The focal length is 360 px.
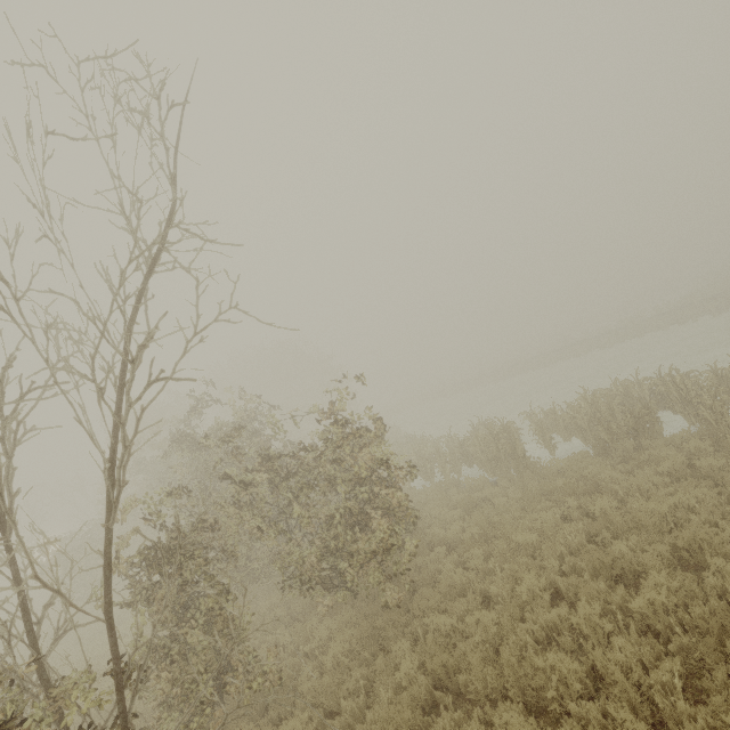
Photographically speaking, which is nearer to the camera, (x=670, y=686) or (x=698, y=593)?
(x=670, y=686)

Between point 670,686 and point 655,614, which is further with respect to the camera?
point 655,614

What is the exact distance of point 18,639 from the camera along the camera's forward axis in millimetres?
3492

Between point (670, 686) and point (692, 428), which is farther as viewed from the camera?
point (692, 428)

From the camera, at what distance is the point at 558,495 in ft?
31.6

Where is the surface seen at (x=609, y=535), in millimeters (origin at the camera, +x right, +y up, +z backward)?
(4967, -3462, -7410)

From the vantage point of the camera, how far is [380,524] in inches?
287

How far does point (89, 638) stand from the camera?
47.5 ft

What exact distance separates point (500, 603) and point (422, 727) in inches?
98.9

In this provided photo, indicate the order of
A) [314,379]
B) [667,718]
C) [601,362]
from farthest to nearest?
[314,379] → [601,362] → [667,718]

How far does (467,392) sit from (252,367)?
28.2m

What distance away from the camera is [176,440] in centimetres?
1144

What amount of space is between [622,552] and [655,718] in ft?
9.54

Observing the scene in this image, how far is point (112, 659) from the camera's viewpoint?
12.0 ft

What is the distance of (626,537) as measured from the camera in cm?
749

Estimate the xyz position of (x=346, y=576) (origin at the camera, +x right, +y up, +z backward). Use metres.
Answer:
(-0.37, -4.11, -7.09)

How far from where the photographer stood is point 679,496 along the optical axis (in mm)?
7820

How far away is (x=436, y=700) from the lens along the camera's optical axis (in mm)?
5828

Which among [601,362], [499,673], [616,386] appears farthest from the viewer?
[601,362]

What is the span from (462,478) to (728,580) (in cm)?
1081

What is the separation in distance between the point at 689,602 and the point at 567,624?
5.78 ft

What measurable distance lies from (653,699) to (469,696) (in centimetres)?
232

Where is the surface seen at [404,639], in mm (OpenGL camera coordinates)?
(774, -5396, -7180)
